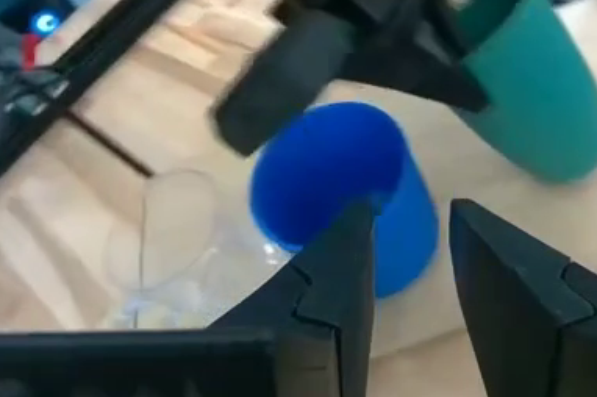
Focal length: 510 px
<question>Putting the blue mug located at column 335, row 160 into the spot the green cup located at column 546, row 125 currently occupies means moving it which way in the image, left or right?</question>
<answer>Right</answer>
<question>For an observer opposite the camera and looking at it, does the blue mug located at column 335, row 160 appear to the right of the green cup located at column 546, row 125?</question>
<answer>Yes</answer>
